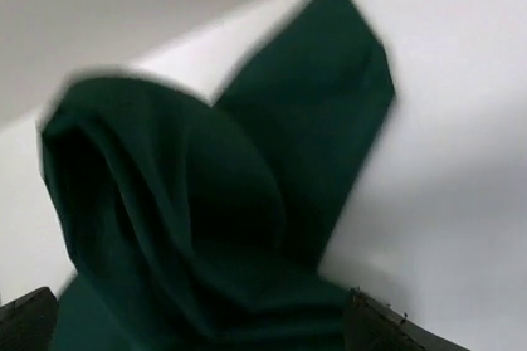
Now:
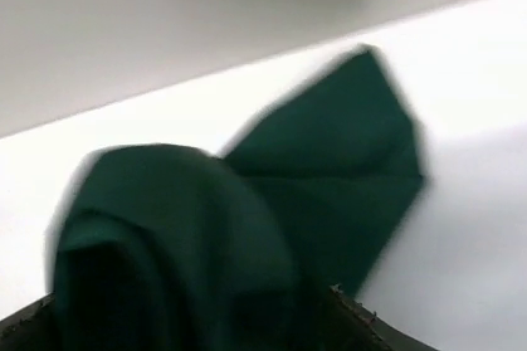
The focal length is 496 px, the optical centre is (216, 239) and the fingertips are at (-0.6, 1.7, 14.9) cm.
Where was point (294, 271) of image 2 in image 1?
[276, 185]
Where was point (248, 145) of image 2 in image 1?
[236, 85]
